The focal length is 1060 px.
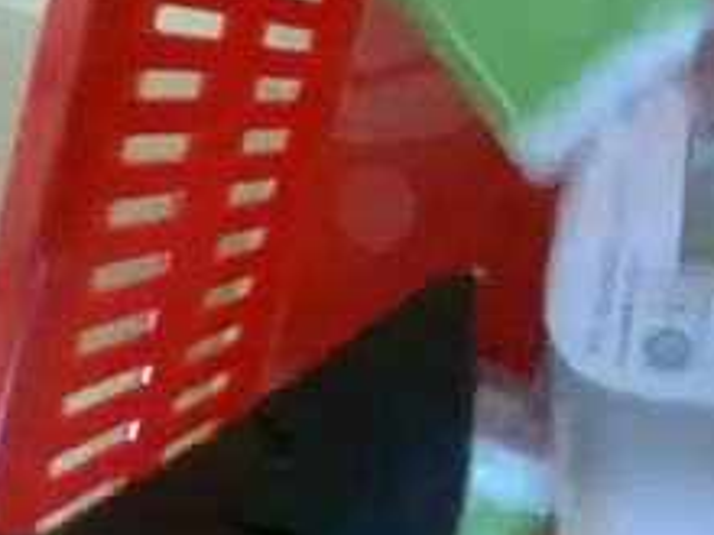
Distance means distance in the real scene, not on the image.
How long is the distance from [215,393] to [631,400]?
0.074 m

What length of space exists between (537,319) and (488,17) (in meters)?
0.055

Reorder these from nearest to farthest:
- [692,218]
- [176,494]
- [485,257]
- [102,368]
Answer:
[176,494] → [692,218] → [102,368] → [485,257]

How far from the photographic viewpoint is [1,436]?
0.357ft

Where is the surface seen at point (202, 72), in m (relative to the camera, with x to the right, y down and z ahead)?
(-0.016, -0.022, 0.120)

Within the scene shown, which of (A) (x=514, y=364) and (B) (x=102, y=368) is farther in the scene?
(A) (x=514, y=364)

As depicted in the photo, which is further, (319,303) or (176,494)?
(319,303)

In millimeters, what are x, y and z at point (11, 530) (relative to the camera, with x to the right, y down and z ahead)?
(-32, 25, 115)

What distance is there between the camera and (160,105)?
0.378ft

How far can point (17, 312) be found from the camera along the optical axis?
0.349ft

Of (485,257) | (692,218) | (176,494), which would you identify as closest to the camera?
(176,494)

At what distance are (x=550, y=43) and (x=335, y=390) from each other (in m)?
0.050

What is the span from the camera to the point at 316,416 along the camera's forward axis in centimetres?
7.7

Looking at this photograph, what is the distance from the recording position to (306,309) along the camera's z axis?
0.161m

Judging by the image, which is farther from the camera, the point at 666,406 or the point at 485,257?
the point at 485,257

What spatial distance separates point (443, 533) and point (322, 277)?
0.234 feet

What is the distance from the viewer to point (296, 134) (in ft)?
0.480

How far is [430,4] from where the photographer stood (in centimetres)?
11.5

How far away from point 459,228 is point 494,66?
1.71 inches

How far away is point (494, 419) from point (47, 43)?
0.065m

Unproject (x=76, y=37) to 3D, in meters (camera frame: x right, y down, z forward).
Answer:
(-0.025, -0.021, 0.100)

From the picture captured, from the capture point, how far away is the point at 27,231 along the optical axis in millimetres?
104

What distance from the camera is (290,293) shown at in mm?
161
